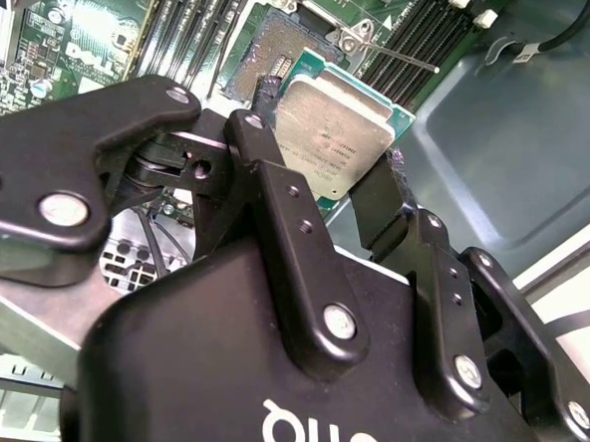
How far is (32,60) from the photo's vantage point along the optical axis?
223mm

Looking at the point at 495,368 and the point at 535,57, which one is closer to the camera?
the point at 495,368

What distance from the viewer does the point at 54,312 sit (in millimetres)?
61

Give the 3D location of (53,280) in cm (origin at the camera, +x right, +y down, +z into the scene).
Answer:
(-3.8, 0.9, 6.2)

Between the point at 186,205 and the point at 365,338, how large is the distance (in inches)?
9.94

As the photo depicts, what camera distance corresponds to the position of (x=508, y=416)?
0.275 ft

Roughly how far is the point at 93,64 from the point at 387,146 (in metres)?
0.18

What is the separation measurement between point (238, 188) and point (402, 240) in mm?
58

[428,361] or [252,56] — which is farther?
[252,56]

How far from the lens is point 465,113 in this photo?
230 mm

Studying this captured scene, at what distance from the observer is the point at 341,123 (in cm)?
13.9

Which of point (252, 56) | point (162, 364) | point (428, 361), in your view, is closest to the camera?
point (162, 364)

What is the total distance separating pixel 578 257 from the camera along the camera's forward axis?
0.469 feet

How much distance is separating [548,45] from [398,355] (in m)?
0.19

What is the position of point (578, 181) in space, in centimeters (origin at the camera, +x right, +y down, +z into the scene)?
(11.4, -1.6, 15.7)

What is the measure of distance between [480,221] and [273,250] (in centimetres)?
14.7

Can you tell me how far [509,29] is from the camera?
21.9 centimetres

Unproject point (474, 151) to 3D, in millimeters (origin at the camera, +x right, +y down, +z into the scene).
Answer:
(98, -38, 213)

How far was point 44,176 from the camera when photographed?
0.209ft

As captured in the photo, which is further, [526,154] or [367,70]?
[367,70]

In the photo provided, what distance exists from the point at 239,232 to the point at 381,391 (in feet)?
0.16

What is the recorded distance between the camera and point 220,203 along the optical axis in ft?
0.38

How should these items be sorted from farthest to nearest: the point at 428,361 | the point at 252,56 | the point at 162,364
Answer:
the point at 252,56, the point at 428,361, the point at 162,364
